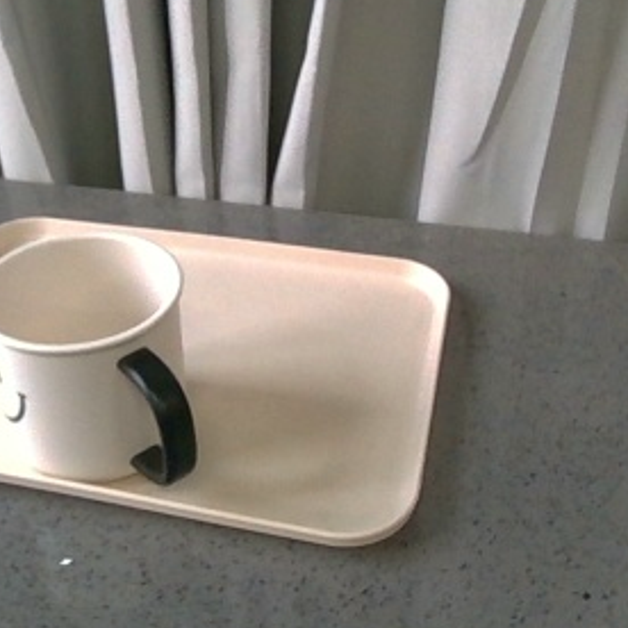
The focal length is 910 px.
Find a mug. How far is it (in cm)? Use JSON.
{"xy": [78, 353], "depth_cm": 37.8}
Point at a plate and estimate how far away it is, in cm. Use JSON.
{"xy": [312, 392], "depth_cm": 50.8}
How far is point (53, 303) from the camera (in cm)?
45.1
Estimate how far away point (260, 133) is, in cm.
61.7
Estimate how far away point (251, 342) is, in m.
0.550
